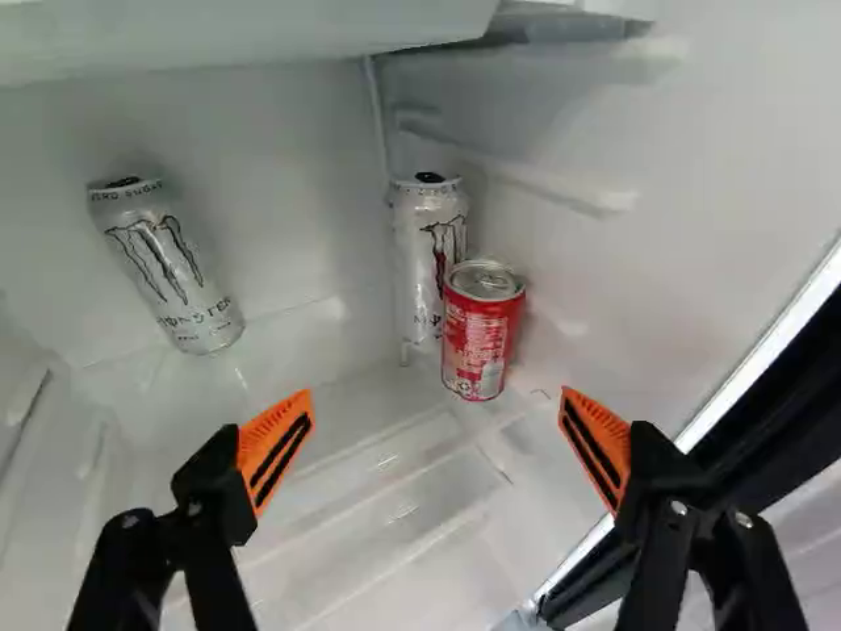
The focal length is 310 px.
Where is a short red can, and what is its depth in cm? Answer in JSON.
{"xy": [480, 334], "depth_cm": 21.1}
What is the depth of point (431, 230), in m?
0.224
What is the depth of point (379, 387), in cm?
46.8
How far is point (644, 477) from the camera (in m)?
0.110
